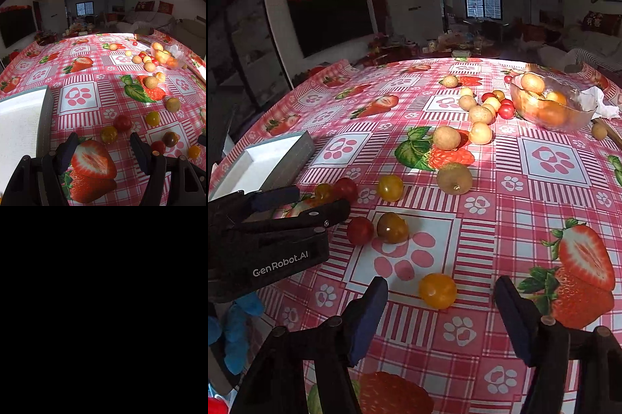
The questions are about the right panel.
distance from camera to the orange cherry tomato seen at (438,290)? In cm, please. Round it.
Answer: ~11 cm.
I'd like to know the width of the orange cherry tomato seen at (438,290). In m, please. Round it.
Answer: ~0.02 m.
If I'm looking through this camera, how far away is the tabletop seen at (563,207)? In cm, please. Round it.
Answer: ~15 cm.
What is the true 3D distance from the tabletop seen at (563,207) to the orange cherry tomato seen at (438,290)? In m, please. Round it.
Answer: ~0.12 m.
